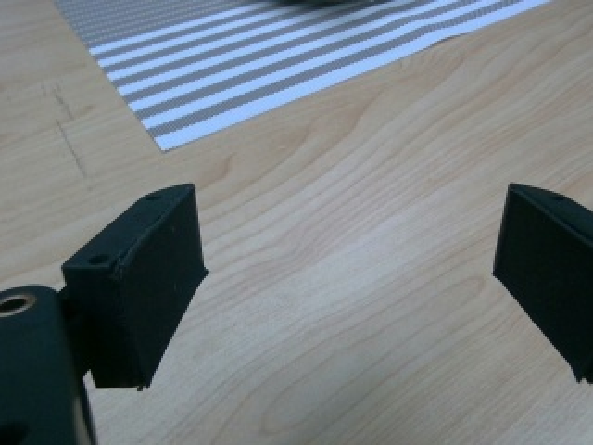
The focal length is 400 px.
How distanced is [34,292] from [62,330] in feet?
0.047

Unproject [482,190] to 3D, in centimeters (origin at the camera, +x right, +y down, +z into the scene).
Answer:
(9.5, -1.6, 19.8)

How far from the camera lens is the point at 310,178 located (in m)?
0.209

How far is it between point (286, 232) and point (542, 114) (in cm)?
18.0

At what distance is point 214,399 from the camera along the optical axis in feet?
0.460

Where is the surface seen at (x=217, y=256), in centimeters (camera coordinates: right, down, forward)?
(-3.4, 1.5, 17.9)

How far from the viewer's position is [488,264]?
0.554ft

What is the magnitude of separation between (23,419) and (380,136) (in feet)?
0.690

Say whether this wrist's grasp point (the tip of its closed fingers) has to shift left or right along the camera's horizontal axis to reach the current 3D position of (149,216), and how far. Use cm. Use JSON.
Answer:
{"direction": "left", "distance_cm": 4.4}

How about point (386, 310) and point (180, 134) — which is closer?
point (386, 310)

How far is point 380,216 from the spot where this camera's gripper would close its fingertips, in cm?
8.7

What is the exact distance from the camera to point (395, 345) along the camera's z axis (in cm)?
14.8

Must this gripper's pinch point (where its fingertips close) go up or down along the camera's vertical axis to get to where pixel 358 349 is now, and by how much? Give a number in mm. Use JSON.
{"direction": "down", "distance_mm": 52}

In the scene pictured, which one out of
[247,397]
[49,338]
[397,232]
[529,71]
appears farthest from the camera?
[529,71]

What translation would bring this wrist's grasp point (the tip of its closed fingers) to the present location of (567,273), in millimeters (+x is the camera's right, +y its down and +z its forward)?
(42, 15, -30)

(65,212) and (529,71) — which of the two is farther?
(529,71)

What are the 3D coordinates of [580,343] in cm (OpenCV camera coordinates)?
(5.6, 2.4, 7.5)

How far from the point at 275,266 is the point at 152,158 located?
10.1 cm

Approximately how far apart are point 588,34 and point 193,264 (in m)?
0.368

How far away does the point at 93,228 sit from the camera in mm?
194

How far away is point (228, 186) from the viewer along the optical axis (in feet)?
0.681

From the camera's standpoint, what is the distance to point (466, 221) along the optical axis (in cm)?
18.5

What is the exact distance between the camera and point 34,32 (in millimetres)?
337

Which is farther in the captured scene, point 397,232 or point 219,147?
point 219,147

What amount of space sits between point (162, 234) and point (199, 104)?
189mm

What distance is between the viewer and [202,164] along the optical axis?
0.722 ft

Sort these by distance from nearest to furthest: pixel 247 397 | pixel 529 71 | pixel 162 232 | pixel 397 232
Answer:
1. pixel 162 232
2. pixel 247 397
3. pixel 397 232
4. pixel 529 71
